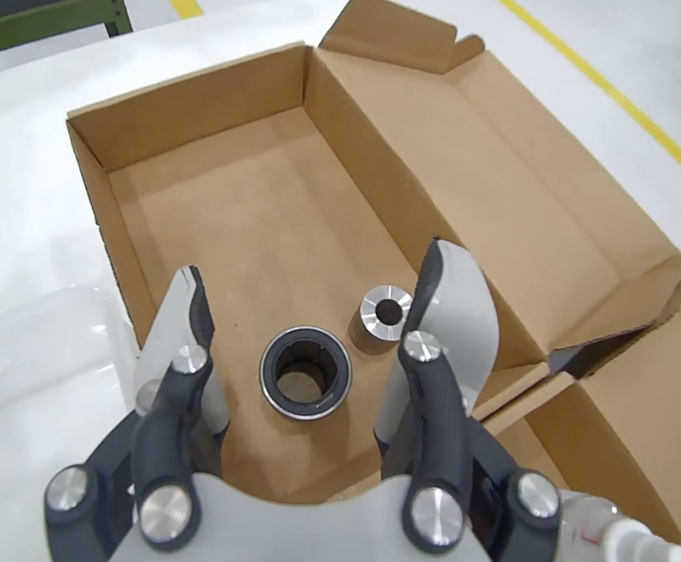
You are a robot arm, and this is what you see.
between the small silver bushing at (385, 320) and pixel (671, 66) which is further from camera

Pixel (671, 66).

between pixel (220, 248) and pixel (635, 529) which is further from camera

Pixel (220, 248).

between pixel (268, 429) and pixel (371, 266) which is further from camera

Pixel (371, 266).

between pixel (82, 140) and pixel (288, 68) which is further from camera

Pixel (288, 68).

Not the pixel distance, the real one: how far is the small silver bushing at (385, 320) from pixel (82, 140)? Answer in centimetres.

27.4 centimetres.

